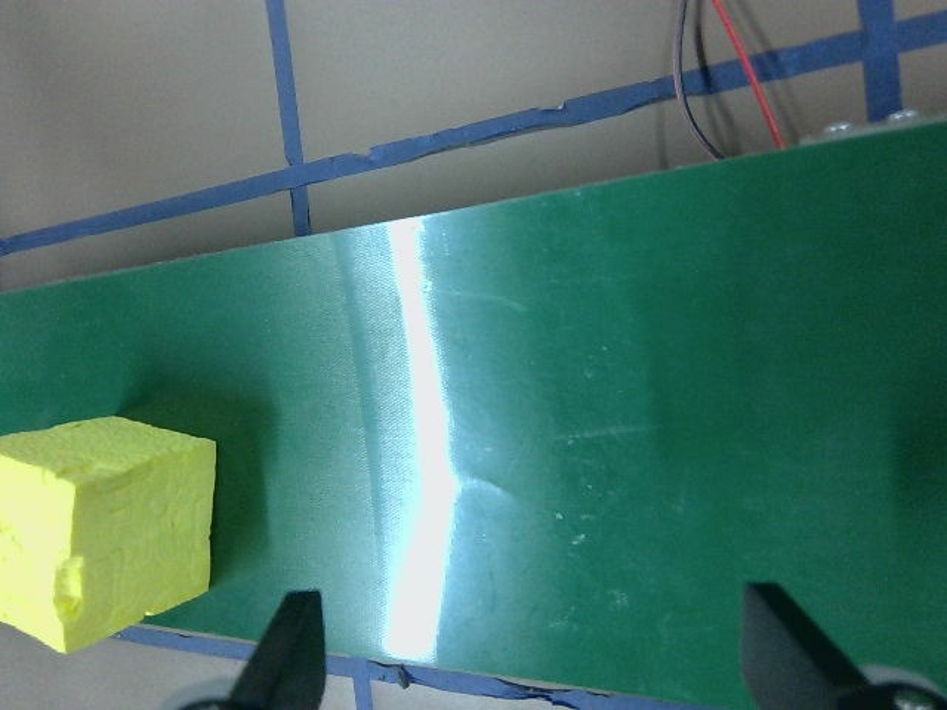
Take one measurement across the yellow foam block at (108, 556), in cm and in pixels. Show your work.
Real span ≈ 8.5 cm
Endpoints: (108, 417), (108, 635)
Span in pixels = 635 - 417 = 218 px
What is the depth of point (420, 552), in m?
0.227
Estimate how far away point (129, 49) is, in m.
0.356
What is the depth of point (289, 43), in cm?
31.3
